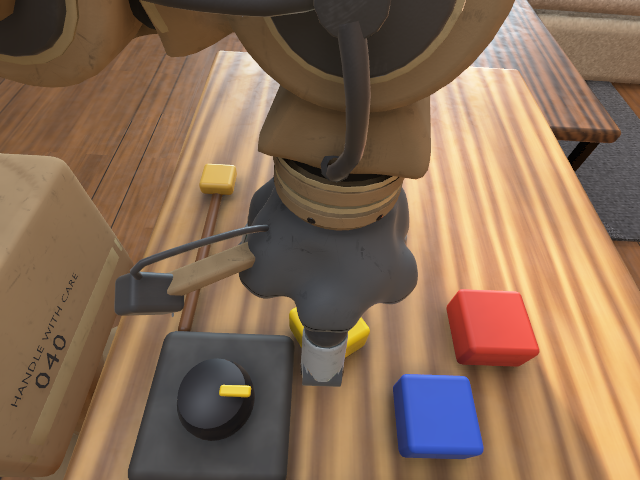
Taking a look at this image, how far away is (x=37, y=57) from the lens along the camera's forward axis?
10.7 cm

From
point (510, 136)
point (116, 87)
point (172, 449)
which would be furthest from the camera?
point (116, 87)

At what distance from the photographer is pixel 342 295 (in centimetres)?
17.3

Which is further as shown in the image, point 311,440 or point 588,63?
point 588,63

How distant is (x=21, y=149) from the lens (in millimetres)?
1823

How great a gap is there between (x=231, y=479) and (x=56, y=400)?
28.3 cm

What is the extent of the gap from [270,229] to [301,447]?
0.386 metres

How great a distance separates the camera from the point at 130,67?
7.527ft

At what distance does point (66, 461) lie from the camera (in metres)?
0.867

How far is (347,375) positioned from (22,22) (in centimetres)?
49.5

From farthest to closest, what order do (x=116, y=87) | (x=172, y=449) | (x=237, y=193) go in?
(x=116, y=87) > (x=237, y=193) > (x=172, y=449)

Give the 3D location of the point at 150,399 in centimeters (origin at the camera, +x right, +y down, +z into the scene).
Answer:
(-20.8, 19.6, 44.8)

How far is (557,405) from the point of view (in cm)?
50.2

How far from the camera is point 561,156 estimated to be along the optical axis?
31.90 inches

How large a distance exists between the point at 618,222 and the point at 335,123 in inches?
84.42

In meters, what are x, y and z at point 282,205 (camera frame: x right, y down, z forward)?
(-0.018, -0.016, 0.171)

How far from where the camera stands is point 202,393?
1.343ft

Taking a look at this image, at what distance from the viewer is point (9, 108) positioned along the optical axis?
2001 millimetres

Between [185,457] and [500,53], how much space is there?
194.5 cm

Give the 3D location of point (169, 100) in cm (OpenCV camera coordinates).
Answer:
(-87.4, -81.0, 212.0)

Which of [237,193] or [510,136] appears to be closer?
[237,193]

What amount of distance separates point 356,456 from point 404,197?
387 millimetres

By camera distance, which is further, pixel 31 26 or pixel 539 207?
pixel 539 207
